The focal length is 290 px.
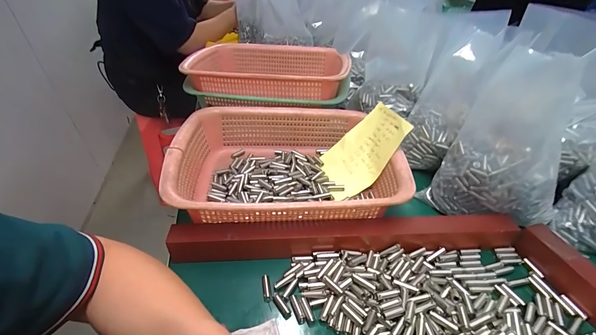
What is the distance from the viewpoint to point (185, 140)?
0.385m

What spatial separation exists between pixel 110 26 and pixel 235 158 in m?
0.792

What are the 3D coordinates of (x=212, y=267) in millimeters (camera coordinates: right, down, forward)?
(-99, 117, 337)

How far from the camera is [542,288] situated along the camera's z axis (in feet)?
1.025

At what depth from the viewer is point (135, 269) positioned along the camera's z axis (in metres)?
0.271

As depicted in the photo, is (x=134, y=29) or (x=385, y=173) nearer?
(x=385, y=173)

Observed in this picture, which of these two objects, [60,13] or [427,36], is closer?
[427,36]

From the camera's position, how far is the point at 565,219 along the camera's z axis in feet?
1.218

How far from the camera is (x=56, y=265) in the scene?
21.7 centimetres

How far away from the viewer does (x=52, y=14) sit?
104.7cm

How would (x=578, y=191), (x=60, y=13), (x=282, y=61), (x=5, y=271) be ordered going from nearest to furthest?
(x=5, y=271)
(x=578, y=191)
(x=282, y=61)
(x=60, y=13)

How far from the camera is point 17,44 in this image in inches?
40.70

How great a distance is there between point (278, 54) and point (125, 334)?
0.562 meters

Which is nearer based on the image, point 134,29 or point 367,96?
point 367,96

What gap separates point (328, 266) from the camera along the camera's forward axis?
314 mm

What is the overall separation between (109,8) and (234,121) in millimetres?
719

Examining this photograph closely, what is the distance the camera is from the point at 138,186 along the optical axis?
4.925 ft

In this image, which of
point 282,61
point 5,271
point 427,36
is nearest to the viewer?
point 5,271

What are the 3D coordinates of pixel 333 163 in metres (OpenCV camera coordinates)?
(0.056, -0.007, 0.467)

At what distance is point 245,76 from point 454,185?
1.133 feet

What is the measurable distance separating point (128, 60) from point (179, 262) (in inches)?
37.00

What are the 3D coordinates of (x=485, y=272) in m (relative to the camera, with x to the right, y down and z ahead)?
(0.211, 0.118, 0.329)

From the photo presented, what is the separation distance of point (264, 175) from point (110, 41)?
2.955 ft
